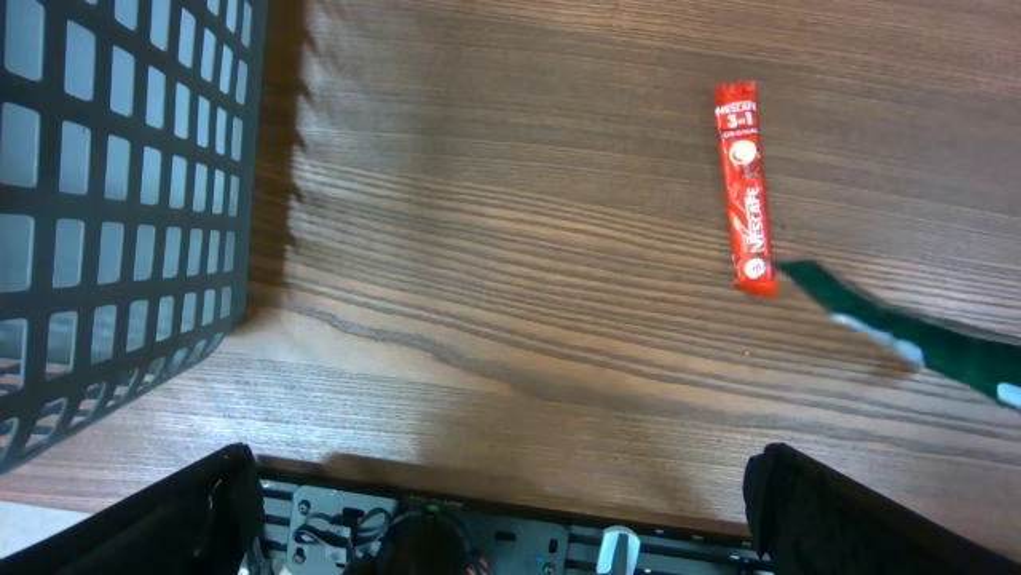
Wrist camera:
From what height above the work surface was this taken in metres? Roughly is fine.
~0.38 meters.
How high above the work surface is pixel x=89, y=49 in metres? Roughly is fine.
~0.18 meters.
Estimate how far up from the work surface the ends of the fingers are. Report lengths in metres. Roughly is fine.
~0.29 meters.
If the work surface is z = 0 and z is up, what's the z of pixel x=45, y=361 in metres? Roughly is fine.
~0.19 meters.
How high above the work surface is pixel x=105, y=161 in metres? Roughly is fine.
~0.17 meters.
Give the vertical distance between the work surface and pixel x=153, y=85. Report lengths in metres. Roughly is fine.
~0.14 meters.
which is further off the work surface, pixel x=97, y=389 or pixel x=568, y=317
Pixel x=97, y=389.
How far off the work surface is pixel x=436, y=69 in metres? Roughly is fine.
~0.00 meters.
